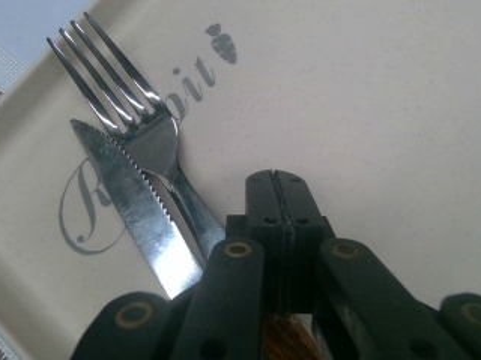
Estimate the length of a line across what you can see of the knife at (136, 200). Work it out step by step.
Real span: about 1.5 cm
Opposite edges: (119, 210), (154, 190)
Span in the image = sqrt((154 - 119)^2 + (210 - 190)^2) = 40 px
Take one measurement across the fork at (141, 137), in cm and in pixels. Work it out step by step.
Real span: about 2.2 cm
Opposite edges: (126, 149), (171, 115)
Span in the image = sqrt((171 - 126)^2 + (149 - 115)^2) = 56 px
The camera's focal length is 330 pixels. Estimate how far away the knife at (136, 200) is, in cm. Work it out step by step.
Depth = focal length * real span / span in the image = 330 * 1.5 / 40 = 12.4 cm
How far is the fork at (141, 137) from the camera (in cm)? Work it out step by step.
Depth = focal length * real span / span in the image = 330 * 2.2 / 56 = 13.0 cm
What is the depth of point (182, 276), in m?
0.093
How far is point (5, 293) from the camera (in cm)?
11.3
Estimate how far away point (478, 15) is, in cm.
12.4
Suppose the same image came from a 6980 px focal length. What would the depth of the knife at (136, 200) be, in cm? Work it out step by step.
Depth = focal length * real span / span in the image = 6980 * 1.5 / 40 = 261.8 cm
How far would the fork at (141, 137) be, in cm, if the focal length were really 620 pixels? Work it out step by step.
Depth = focal length * real span / span in the image = 620 * 2.2 / 56 = 24.4 cm
